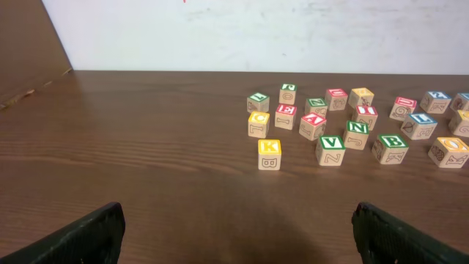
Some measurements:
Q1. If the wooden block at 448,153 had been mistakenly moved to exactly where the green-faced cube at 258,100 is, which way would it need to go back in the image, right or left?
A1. Right

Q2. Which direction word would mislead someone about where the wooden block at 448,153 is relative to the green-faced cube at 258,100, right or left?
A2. Left

